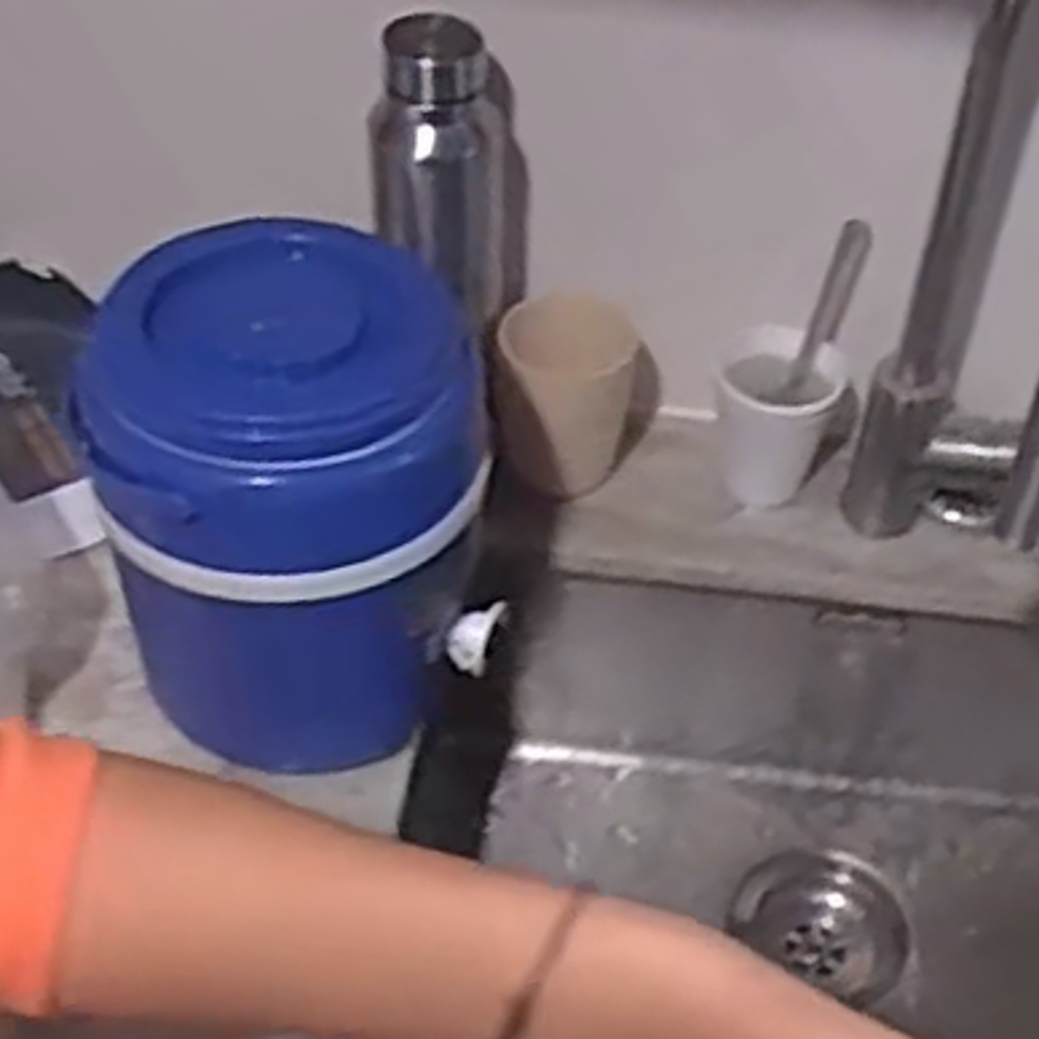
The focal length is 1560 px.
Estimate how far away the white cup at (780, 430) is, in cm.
93.6
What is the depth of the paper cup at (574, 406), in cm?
91.7
